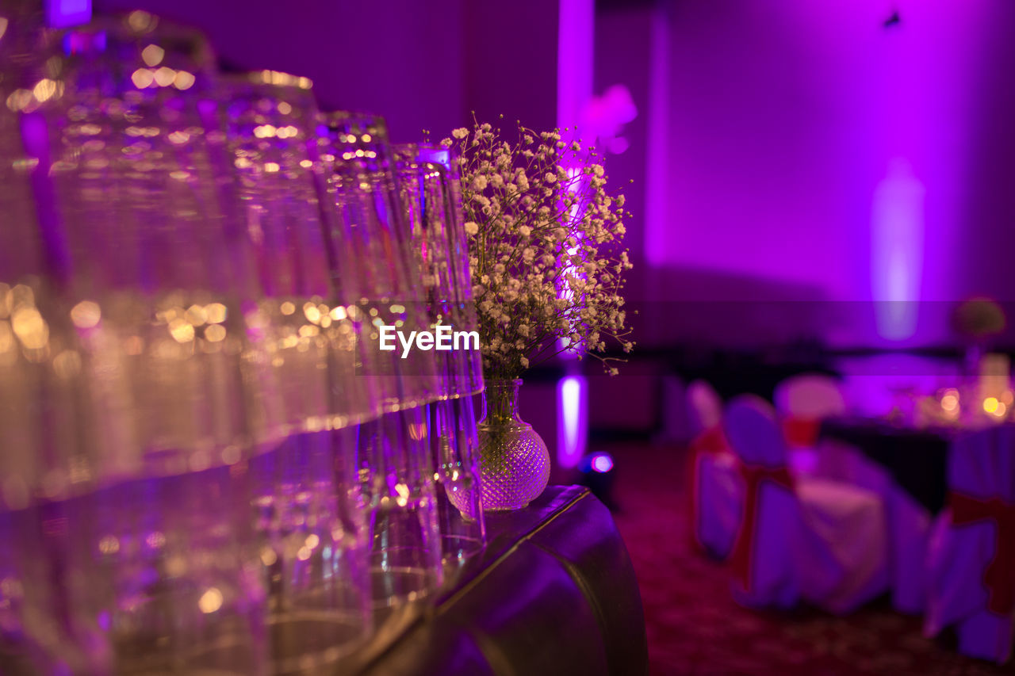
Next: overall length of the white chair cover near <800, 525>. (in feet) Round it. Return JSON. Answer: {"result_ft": 3}
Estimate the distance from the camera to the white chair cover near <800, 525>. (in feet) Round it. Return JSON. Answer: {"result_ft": 12}
